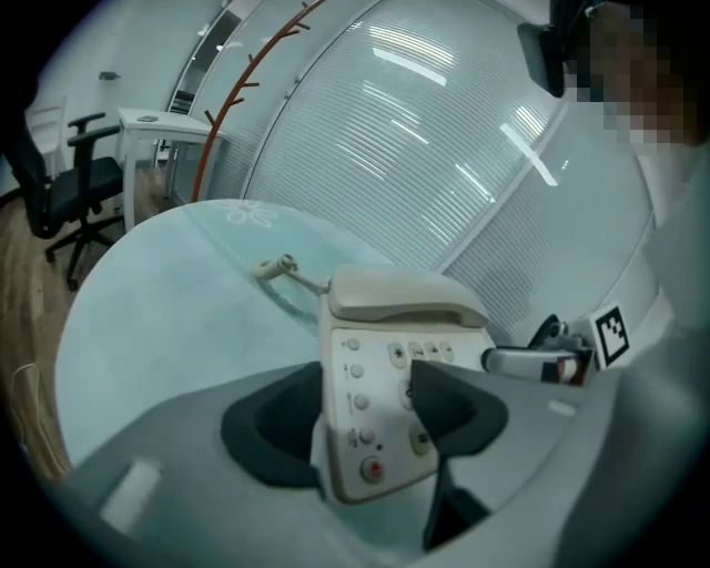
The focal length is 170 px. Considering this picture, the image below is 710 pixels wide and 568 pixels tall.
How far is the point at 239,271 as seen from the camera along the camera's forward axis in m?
0.225

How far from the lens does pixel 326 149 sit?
61.5cm

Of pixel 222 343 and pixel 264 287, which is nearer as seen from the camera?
pixel 222 343

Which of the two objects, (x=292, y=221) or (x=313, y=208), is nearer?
(x=292, y=221)

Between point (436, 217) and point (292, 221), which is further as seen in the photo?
point (436, 217)

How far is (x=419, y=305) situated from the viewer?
115 millimetres

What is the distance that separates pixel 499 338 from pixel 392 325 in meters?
1.069

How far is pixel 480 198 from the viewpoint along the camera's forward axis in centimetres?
56.0

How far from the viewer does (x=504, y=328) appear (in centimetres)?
74.7

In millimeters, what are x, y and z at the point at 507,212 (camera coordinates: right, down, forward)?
(631, -307, 541)

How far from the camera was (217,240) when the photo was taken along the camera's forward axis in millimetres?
233

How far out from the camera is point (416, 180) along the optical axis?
0.601m

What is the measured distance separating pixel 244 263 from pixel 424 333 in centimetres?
27.6

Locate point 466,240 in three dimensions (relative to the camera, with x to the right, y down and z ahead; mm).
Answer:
(455, -188, 628)

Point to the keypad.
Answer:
[398,355]

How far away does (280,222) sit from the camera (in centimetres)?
39.8

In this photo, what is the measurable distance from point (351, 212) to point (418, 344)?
71.2 centimetres

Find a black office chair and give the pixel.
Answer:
(68, 189)

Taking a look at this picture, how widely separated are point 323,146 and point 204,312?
31.15 inches
